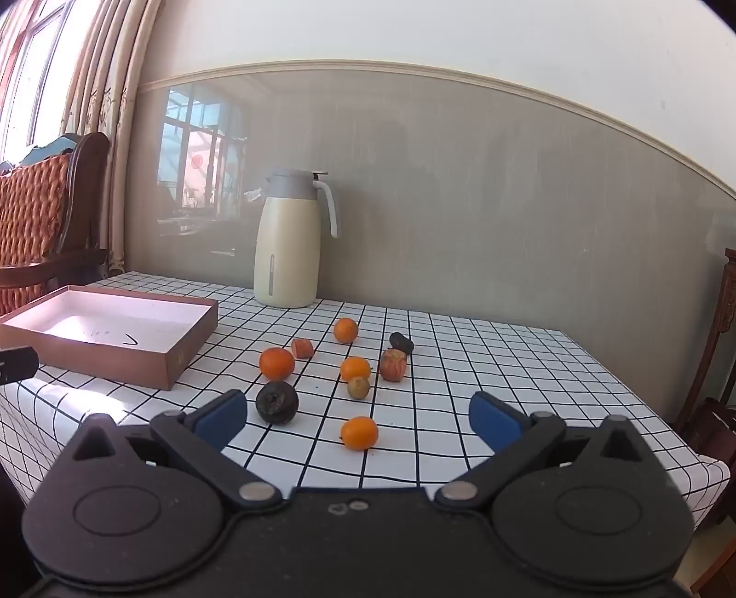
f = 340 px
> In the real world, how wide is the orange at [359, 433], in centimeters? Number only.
3.3
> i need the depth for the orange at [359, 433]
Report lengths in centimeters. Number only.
28.8
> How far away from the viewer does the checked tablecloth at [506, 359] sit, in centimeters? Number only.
54.3
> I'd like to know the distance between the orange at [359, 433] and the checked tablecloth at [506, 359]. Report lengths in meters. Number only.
0.358
